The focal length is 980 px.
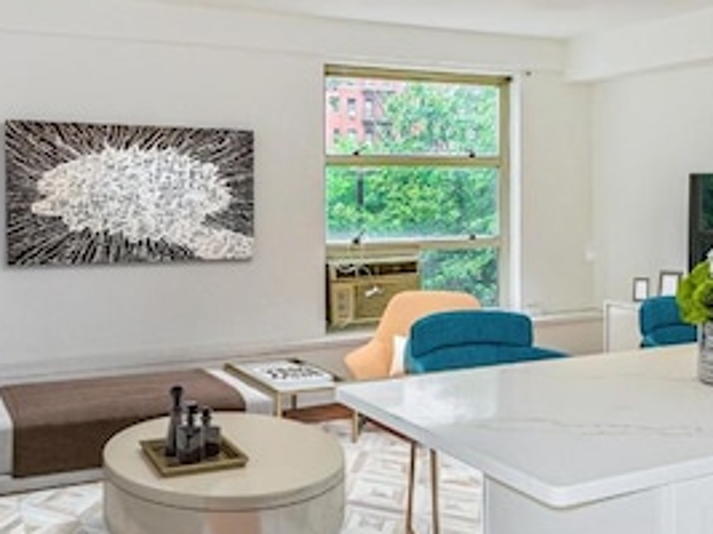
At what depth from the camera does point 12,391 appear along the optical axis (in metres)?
5.64

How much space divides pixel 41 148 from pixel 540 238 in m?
3.49

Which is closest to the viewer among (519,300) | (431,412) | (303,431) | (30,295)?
(431,412)

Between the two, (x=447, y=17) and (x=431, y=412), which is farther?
(x=447, y=17)

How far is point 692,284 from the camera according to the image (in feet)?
7.57

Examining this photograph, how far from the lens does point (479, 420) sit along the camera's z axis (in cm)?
208

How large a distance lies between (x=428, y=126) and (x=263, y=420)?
319 centimetres

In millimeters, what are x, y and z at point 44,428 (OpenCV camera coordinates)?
(-1416, 744, 4960)

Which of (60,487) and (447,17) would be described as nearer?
(60,487)

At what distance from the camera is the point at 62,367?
6225mm

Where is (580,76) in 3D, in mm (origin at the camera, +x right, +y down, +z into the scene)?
(1688, -1444, 7186)

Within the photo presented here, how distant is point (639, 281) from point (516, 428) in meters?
5.16

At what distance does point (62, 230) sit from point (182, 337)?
960 mm

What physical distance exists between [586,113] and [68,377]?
4.12 metres

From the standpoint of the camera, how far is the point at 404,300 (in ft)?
20.7

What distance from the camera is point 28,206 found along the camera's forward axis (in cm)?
612

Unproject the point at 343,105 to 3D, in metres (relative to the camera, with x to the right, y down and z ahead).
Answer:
(-0.08, -1.13, 6.90)

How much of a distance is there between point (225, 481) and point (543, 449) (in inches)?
82.6

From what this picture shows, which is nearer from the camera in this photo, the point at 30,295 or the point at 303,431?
the point at 303,431

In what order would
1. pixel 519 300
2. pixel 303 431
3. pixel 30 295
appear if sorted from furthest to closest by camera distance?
1. pixel 519 300
2. pixel 30 295
3. pixel 303 431

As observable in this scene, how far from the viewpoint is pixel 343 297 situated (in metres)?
6.91

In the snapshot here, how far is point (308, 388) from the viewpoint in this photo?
5267 millimetres

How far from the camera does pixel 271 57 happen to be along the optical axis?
657cm
